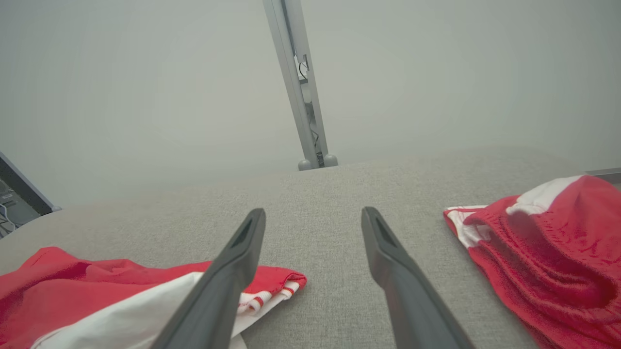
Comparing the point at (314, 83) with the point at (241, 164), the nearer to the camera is the point at (314, 83).
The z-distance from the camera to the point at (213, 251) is 27 cm.
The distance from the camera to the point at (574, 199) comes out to 18 cm.
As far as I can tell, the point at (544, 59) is 50 cm from the camera.
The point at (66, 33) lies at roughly 53 cm from the camera.
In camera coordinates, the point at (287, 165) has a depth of 71 cm.
